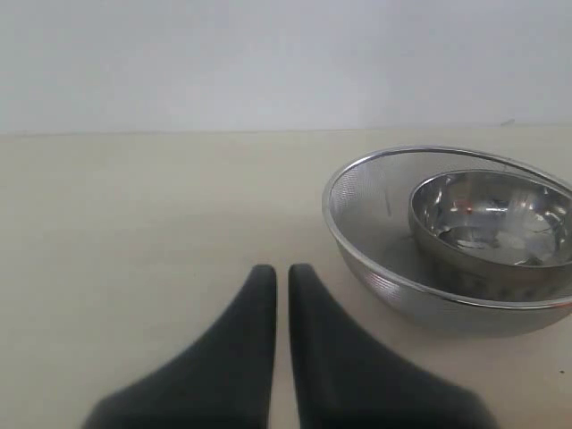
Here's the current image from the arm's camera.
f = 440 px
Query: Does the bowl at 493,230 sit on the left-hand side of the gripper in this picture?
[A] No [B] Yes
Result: A
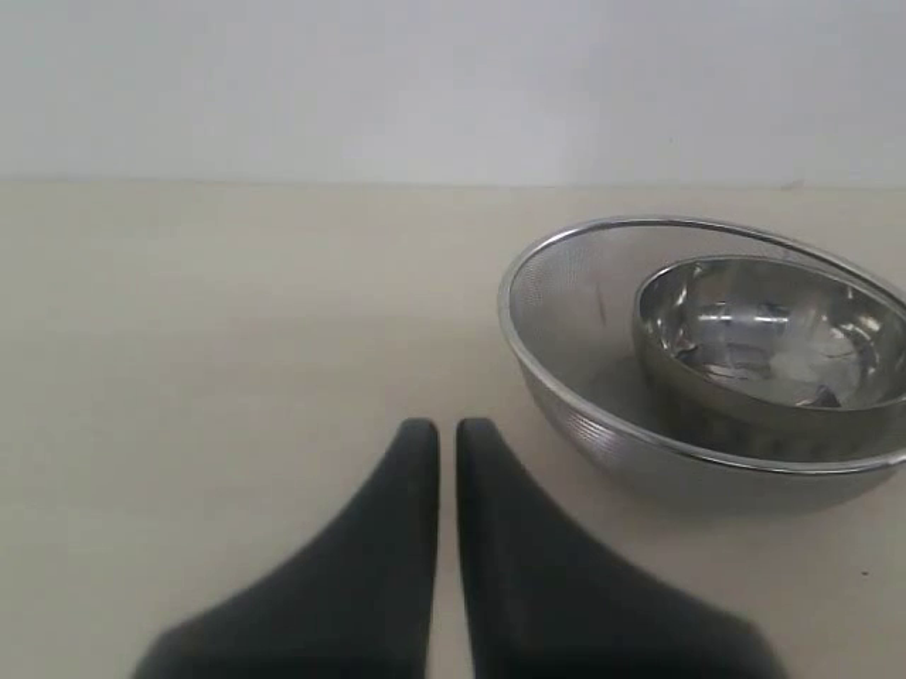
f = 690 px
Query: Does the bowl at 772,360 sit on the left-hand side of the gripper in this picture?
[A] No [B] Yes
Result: A
